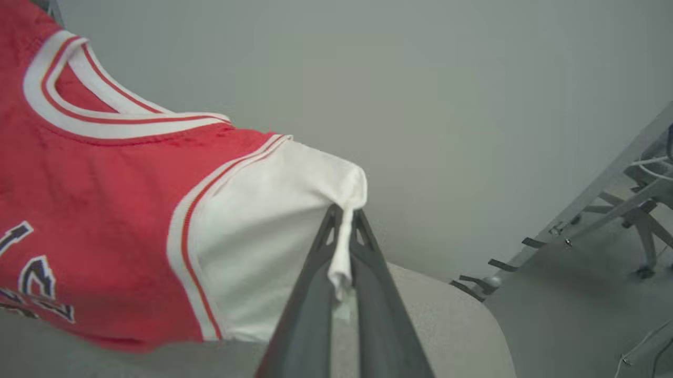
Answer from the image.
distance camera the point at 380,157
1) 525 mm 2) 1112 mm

1) 525 mm

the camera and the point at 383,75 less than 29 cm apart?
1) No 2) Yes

1) No

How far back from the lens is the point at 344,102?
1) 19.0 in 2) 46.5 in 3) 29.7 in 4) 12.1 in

1) 19.0 in

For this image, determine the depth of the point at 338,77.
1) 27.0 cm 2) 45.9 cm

2) 45.9 cm

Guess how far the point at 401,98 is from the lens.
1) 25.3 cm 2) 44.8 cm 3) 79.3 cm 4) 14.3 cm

2) 44.8 cm

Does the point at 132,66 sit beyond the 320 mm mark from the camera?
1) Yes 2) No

1) Yes

